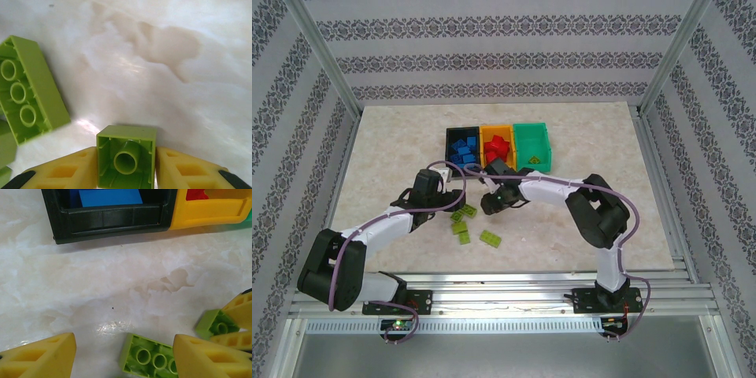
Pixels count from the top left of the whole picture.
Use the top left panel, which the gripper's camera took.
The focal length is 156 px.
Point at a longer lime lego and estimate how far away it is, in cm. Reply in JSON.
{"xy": [29, 88], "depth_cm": 9.7}
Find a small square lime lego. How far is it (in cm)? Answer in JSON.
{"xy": [126, 157], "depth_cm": 9.0}
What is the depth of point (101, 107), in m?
0.109
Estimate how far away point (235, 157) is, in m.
0.090
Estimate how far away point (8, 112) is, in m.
0.102
